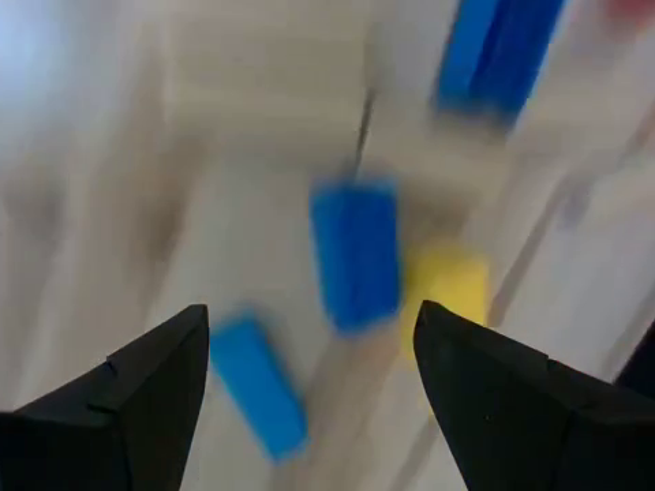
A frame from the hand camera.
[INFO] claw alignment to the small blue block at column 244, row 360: Left 21 mm, down 60 mm
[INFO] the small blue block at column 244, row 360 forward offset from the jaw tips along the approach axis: 73 mm
